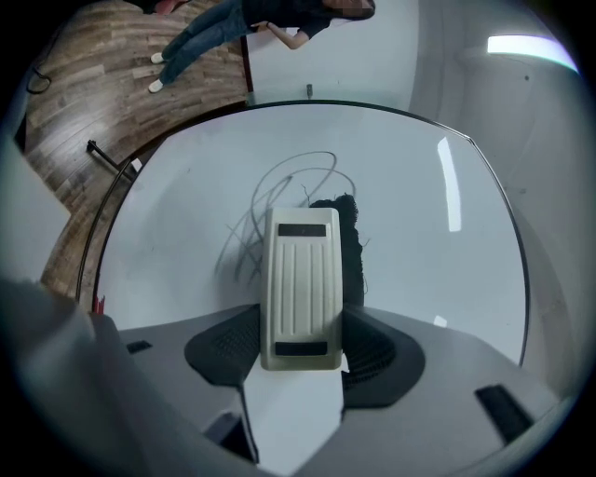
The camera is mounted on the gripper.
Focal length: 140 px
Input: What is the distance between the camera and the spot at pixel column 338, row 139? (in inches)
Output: 6.6 in
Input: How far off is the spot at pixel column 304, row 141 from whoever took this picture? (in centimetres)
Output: 17.2 cm
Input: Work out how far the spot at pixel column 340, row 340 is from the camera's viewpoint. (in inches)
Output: 3.1 in
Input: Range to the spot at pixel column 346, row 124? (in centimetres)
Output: 18.3 cm
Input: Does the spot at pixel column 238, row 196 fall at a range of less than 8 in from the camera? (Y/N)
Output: Y
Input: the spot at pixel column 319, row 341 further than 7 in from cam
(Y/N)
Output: N
